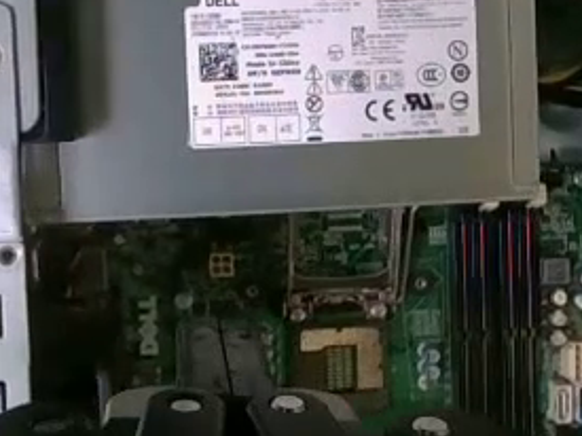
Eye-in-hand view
distance camera to pixel <333, 183> (m) ... 0.229
distance camera to pixel <470, 322> (m) ... 0.392
distance camera to pixel <115, 140> (m) ... 0.217
